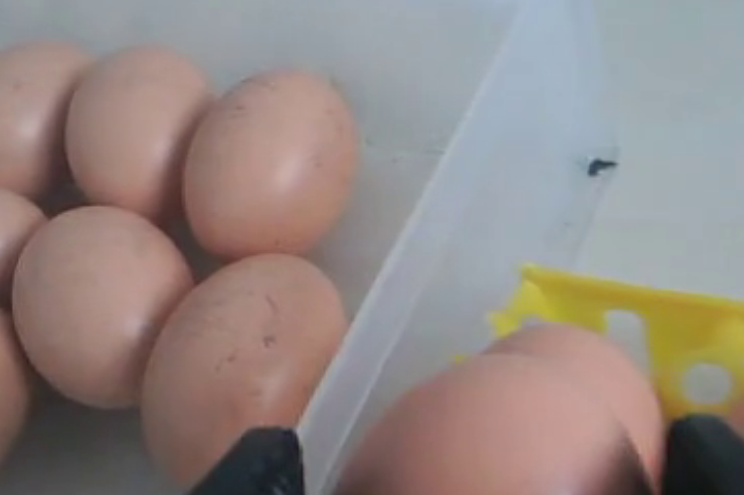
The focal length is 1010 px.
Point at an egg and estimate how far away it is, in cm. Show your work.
Location: (104, 277)
Edges: (52, 384), (133, 213)
Size in pixels = sqrt((133 - 52)^2 + (384 - 213)^2) = 189 px
Physical size: about 4.5 cm
Distance from the camera = focal length * physical size / size in pixels = 1010 * 4.5 / 189 = 24.0 cm
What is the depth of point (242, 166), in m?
0.250
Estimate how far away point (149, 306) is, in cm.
23.6
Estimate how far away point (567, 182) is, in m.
0.288
